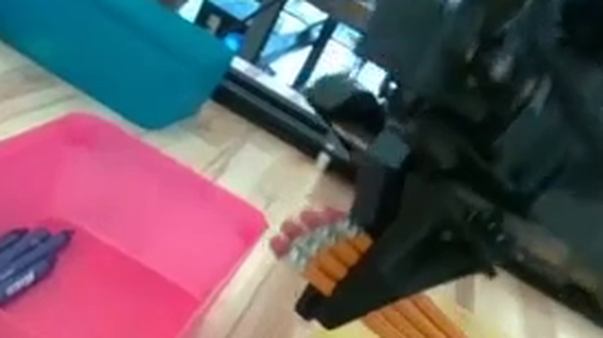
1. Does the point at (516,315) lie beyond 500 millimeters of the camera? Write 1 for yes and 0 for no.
1
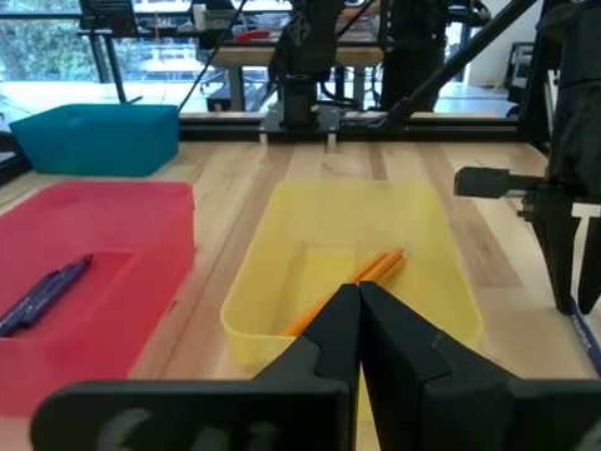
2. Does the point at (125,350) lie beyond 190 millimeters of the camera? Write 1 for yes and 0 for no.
1
